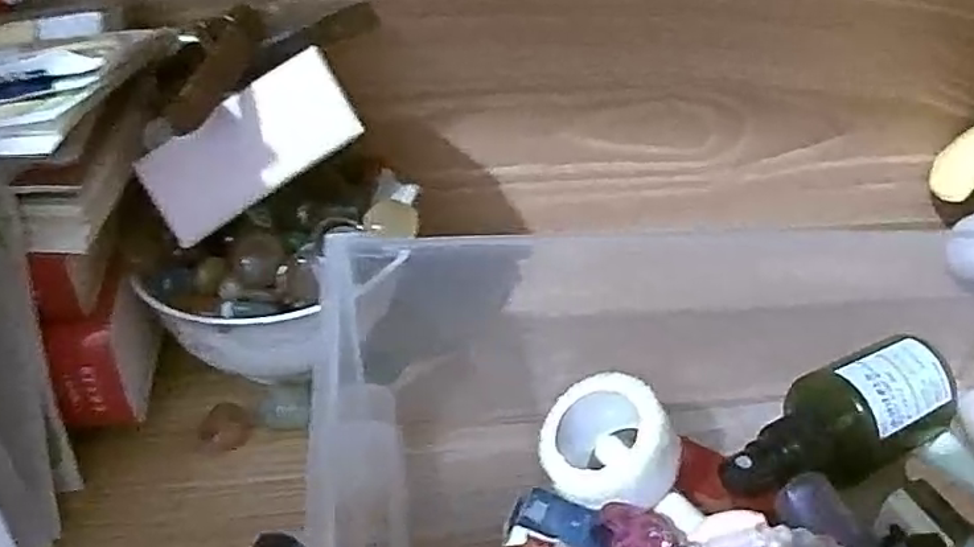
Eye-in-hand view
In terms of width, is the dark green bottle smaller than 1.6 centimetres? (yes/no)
No
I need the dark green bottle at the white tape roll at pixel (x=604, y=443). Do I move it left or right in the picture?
Left
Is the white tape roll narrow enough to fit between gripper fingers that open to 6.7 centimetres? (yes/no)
Yes
